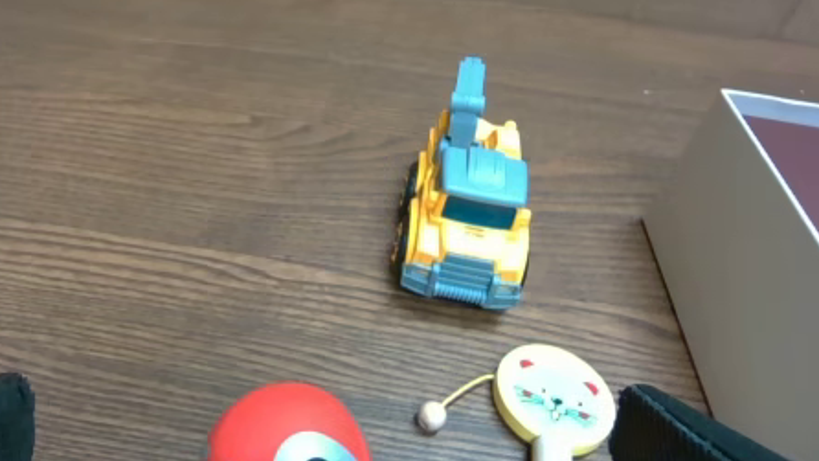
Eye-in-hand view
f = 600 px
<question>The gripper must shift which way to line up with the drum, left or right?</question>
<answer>It's right for the drum.</answer>
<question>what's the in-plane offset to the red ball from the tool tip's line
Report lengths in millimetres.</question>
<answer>Adjust 12 millimetres left and 76 millimetres down.</answer>
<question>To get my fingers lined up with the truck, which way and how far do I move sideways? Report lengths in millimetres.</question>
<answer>65 millimetres right, roughly.</answer>
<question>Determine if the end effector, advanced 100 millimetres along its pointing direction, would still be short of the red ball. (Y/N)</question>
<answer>N</answer>
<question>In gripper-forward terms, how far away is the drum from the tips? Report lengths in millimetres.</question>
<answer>Still 117 millimetres.</answer>
